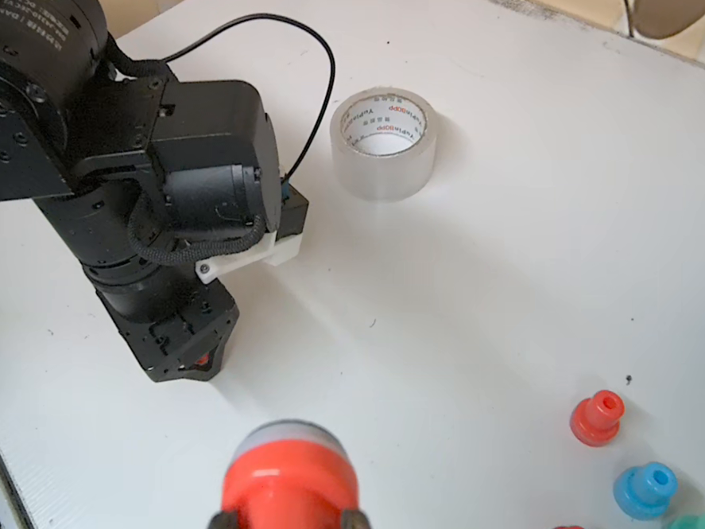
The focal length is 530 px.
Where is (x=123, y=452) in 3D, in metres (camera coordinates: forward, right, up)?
(0.378, -0.168, -0.128)

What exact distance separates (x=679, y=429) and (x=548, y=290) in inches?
4.64

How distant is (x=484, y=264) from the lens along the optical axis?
460mm

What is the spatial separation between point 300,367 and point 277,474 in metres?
0.324

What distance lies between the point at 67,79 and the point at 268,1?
57.1cm

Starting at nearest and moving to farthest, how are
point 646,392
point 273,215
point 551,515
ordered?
point 273,215 < point 551,515 < point 646,392

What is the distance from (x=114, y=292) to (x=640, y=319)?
37.2cm

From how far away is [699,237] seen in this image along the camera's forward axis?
468mm

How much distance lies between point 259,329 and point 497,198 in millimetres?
239

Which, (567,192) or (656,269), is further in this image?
(567,192)

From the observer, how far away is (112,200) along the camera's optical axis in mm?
241

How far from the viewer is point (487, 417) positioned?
0.389m

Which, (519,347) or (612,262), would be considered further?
(612,262)

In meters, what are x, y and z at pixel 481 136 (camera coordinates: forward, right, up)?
(0.543, 0.124, 0.119)

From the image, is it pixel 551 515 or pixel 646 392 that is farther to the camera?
pixel 646 392

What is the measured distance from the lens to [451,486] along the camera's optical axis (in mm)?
364

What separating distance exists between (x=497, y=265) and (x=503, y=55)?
270 mm

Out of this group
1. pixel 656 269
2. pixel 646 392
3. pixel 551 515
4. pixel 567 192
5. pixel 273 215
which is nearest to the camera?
pixel 273 215

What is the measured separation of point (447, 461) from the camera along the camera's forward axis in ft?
1.223

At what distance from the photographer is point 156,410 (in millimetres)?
394

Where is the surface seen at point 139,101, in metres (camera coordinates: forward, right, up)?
(0.230, -0.097, 0.069)

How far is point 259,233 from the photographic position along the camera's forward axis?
243 mm

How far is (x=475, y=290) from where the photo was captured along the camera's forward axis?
44.5 cm
